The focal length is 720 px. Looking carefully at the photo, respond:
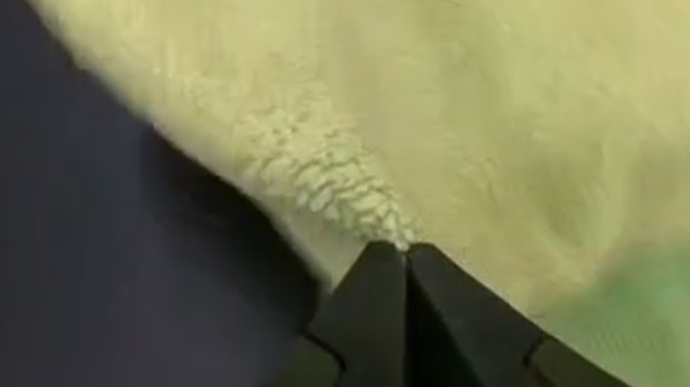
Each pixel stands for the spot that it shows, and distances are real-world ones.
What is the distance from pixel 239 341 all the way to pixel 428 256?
0.09m

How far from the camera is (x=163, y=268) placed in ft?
0.61

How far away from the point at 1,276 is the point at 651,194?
0.541 ft

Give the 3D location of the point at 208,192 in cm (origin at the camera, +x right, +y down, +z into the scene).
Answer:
(-3.6, 0.0, 19.1)

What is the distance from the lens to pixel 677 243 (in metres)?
0.18

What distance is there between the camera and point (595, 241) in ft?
0.56

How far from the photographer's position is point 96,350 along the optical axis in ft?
0.58

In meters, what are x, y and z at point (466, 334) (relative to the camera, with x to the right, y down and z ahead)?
(0.013, 0.015, 0.076)

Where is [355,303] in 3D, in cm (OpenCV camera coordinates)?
(0.1, 1.3, 8.4)

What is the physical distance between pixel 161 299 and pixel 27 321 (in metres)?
0.03

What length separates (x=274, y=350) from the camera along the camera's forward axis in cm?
17.7

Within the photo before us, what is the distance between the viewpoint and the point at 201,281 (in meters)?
0.18

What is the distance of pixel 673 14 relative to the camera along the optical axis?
0.20 m

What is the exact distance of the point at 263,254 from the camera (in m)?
0.19

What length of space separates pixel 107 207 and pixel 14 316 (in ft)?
0.12

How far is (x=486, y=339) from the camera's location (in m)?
0.07
